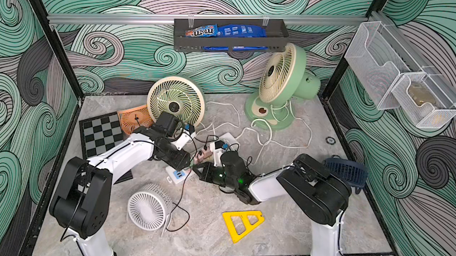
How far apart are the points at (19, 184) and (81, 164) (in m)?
0.514
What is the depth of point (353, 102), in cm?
108.5
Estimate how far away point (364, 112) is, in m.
1.013
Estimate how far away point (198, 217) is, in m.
0.869
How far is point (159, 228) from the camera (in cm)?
78.6
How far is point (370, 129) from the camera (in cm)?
98.3
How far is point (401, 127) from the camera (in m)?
0.846
